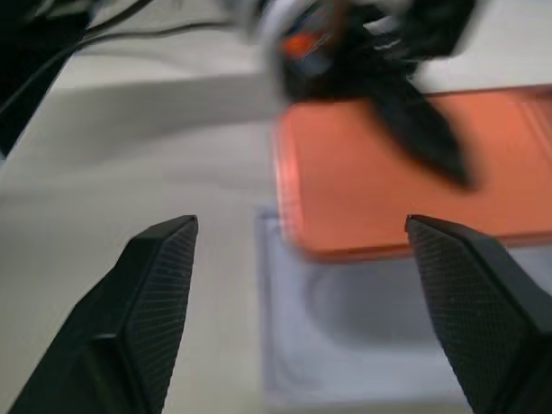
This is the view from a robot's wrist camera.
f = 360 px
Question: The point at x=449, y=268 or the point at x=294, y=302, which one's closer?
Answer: Should be the point at x=449, y=268.

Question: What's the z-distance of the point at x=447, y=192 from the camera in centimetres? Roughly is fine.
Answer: Around 14 centimeters.

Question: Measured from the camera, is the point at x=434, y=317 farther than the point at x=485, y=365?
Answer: Yes

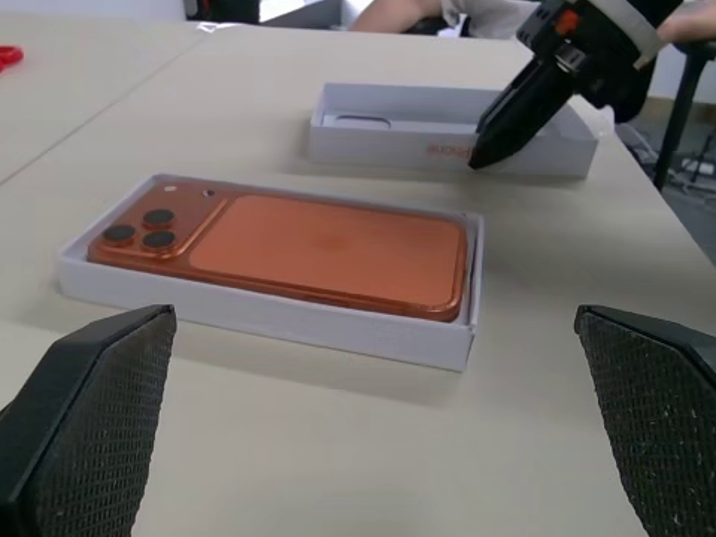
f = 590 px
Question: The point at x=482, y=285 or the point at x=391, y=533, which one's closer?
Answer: Should be the point at x=391, y=533.

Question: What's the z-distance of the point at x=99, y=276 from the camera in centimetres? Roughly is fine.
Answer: Around 23 centimeters.

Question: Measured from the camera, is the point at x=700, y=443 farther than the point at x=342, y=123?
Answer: No

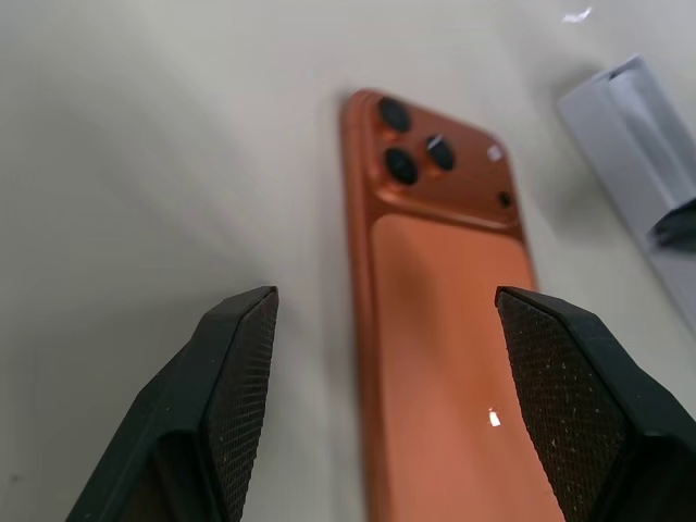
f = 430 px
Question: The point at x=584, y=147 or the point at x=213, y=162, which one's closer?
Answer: Should be the point at x=213, y=162.

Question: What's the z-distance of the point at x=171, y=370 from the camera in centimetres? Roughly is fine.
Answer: Around 7 centimeters.

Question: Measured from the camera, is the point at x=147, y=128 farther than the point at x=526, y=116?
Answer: No

